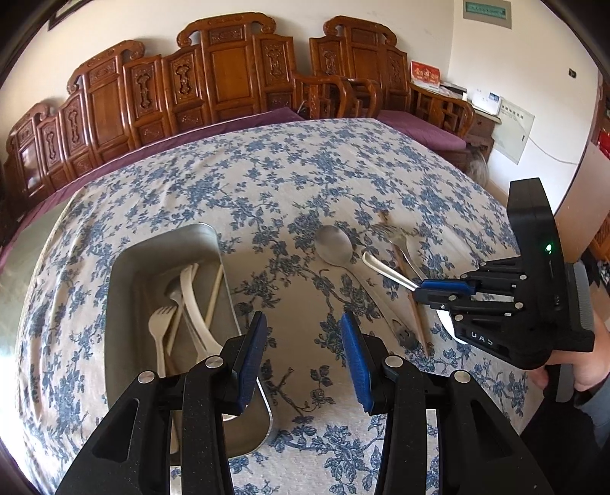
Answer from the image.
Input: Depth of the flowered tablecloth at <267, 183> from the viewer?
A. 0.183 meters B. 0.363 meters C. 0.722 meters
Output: B
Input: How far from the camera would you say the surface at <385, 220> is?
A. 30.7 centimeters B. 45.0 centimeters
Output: A
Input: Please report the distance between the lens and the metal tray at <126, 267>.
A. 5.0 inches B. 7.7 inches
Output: B
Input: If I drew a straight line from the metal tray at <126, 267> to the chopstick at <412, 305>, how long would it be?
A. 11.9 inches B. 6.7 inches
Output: A
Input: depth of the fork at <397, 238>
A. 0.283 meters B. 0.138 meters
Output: A
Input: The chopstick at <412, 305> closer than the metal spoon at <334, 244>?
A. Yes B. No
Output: A
